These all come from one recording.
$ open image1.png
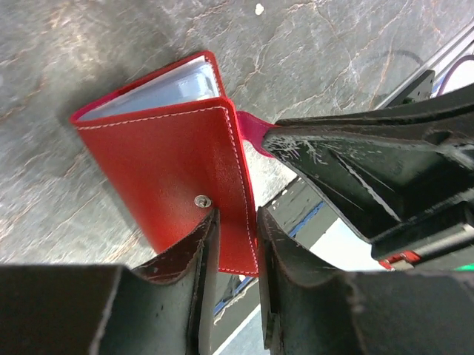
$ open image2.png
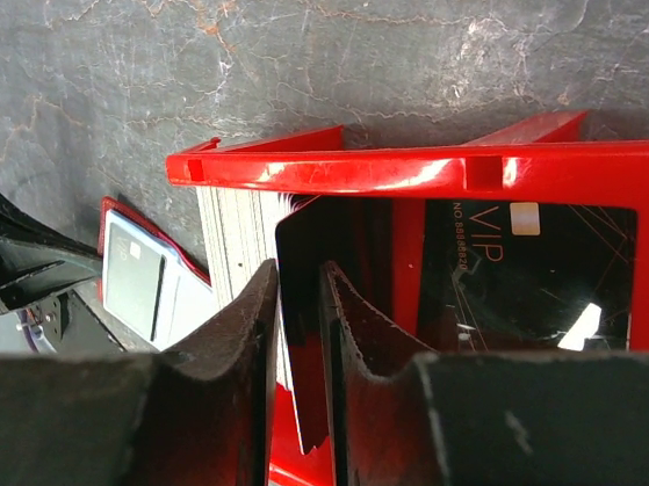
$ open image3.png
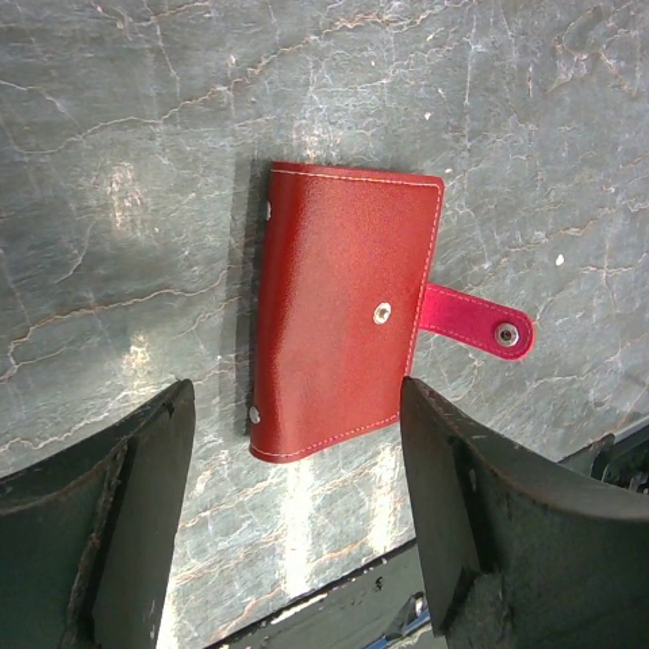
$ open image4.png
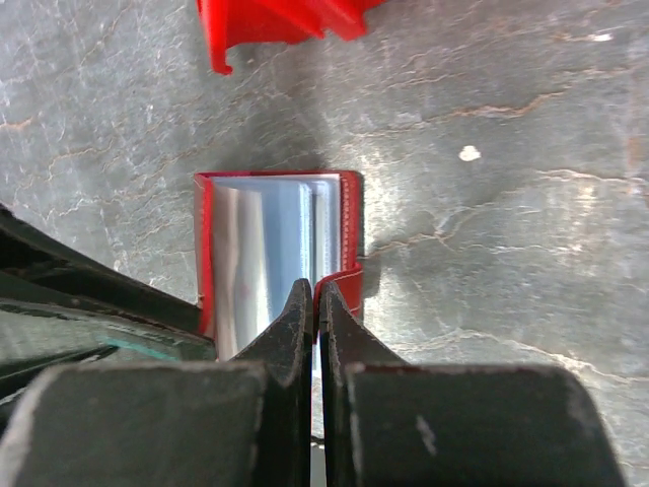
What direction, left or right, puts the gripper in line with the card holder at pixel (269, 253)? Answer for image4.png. Horizontally, the card holder at pixel (269, 253) is offset from the gripper to the left.
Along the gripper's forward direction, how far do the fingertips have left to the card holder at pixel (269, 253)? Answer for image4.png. Measured along the approach axis, the fingertips are short of the card holder at pixel (269, 253) by 3.2 cm.
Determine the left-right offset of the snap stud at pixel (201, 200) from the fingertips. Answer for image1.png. To be in line with the snap stud at pixel (201, 200), the fingertips should slide 1.7 cm to the left.
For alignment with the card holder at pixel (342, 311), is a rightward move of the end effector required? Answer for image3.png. Yes
